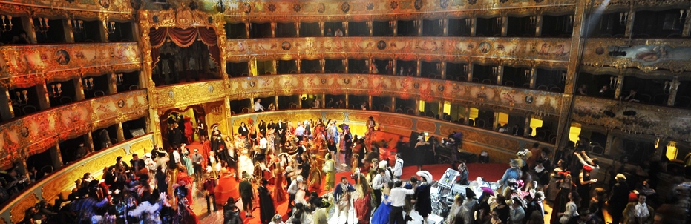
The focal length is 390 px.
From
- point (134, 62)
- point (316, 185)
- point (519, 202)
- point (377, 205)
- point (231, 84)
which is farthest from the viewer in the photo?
point (231, 84)

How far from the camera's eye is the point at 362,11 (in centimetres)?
2162

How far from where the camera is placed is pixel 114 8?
16.5 meters

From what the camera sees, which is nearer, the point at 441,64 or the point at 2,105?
the point at 2,105

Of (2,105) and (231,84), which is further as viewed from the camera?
(231,84)

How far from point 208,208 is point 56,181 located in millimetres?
5878

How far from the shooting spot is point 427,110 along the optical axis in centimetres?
2230

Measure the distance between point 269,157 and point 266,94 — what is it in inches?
320

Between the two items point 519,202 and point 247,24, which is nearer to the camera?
point 519,202

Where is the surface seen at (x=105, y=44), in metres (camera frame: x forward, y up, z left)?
(16.18, 2.87, 10.18)

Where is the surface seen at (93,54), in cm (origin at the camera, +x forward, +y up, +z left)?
(1574, 237, 1040)

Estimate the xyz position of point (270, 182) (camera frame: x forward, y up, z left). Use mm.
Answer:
(14589, -2695, 2854)

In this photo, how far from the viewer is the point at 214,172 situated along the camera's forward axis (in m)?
15.5

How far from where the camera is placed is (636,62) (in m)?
14.2

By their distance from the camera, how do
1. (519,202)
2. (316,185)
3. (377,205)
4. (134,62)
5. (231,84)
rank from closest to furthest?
(519,202) → (377,205) → (316,185) → (134,62) → (231,84)

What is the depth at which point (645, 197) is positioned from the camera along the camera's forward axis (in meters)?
9.90

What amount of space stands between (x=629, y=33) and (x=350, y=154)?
39.6ft

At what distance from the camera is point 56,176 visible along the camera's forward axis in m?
14.0

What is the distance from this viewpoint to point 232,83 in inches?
858

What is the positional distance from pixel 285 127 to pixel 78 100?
955 cm

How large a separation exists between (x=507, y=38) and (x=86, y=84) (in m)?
18.2

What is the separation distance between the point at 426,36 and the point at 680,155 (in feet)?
38.0

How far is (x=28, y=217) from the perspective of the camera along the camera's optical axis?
10157mm
